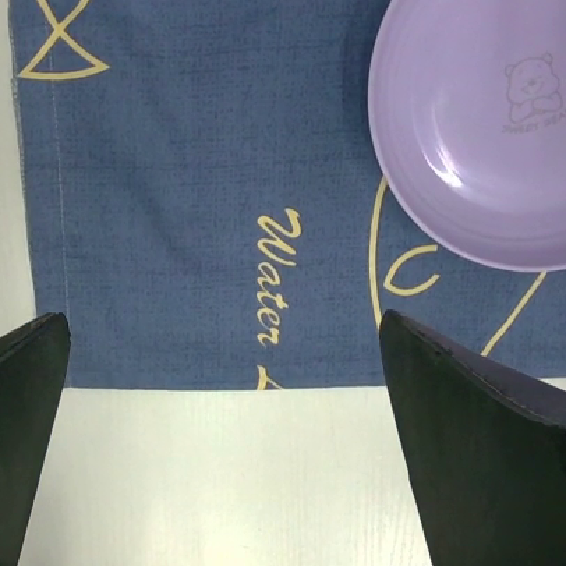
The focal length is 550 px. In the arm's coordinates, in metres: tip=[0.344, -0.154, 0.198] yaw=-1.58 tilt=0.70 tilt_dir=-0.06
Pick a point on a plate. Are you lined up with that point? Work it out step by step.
Plate: pixel (526, 89)
Spot straight below the gripper: (214, 238)
Gap right in the picture ~ 0.178 m
Gap up in the picture ~ 0.084 m
Picture right, in the arm's axes = (cos(yaw), sin(yaw)) = (cos(-1.58), sin(-1.58)) = (-0.009, -1.000)
Picture up, in the arm's axes = (-sin(yaw), cos(yaw)) = (1.000, -0.009)
Move = gap right * picture right + gap up * picture up = 0.178 * (-0.009, -1.000) + 0.084 * (1.000, -0.009) = (0.082, -0.179) m
Target = tip + move = (0.344, -0.154) + (0.082, -0.179) = (0.426, -0.333) m
Length of the move = sqrt(0.082**2 + (-0.179)**2) = 0.197 m
Lined up (within 0.02 m)? 0.197 >= 0.02, so no
